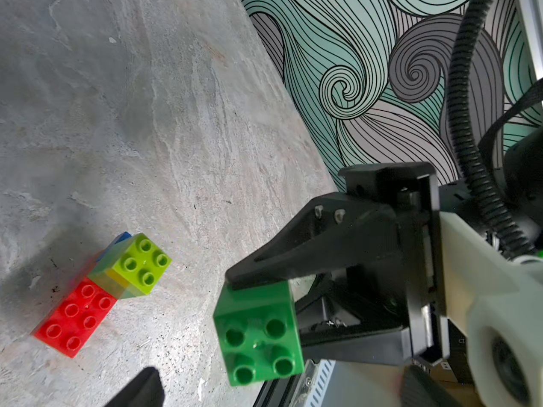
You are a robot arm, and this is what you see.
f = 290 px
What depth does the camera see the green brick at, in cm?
approx. 12.0 cm
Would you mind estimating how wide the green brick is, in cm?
approx. 3.3 cm
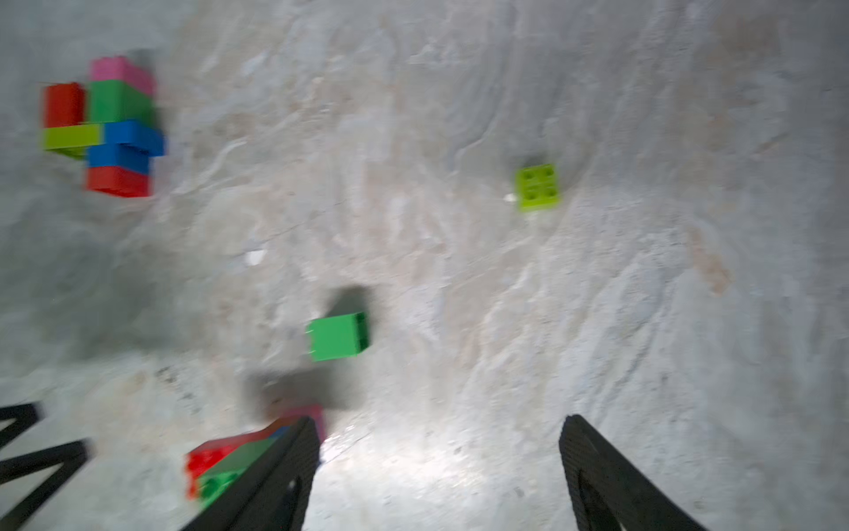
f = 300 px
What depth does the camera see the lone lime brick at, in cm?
approx. 25.0 cm
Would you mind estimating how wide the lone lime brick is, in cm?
approx. 3.5 cm
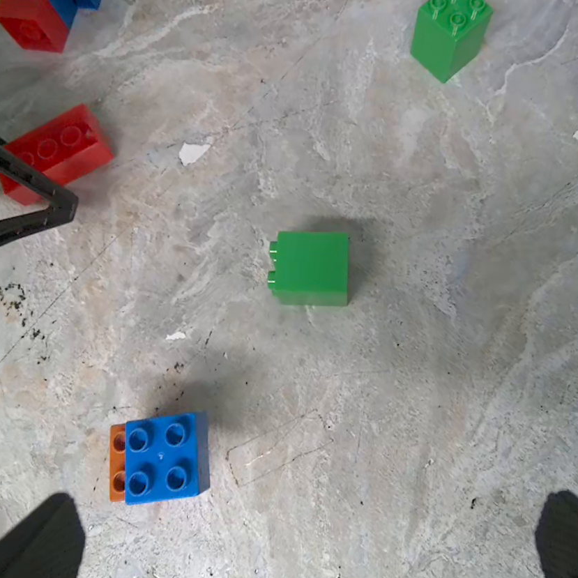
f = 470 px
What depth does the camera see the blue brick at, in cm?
approx. 20.4 cm
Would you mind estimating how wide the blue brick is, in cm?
approx. 3.6 cm
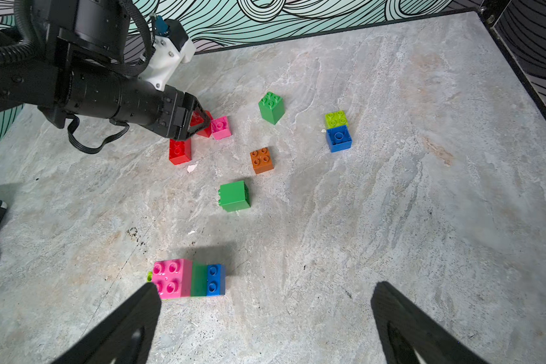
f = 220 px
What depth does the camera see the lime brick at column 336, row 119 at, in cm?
approx. 37.7 cm
